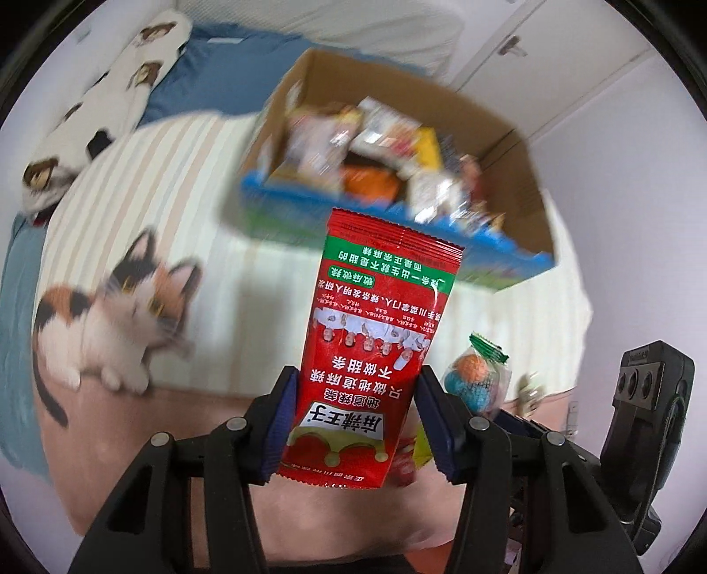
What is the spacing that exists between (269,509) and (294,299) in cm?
23.3

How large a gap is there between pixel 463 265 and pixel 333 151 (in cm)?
18.9

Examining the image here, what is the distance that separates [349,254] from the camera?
3.74 inches

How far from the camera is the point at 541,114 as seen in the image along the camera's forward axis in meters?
1.220

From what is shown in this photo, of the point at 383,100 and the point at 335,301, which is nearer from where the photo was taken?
the point at 335,301

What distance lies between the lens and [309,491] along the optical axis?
9.35 inches

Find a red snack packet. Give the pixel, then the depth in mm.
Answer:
(375,349), 101 mm

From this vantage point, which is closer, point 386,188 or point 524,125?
point 386,188

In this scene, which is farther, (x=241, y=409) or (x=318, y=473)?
(x=241, y=409)

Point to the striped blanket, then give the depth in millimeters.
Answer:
[176,212], 234 millimeters

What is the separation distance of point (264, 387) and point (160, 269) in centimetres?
15.8

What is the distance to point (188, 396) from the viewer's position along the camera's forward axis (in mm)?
216

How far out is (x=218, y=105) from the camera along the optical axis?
638mm

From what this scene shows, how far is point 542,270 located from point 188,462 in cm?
34.7

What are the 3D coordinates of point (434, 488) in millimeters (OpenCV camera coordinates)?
(108, 246, 284)

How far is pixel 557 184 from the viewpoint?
1.379 m

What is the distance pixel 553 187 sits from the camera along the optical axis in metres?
1.413

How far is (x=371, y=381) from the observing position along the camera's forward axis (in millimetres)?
102

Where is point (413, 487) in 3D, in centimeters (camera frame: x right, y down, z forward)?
(7.6, 23.1, 27.5)
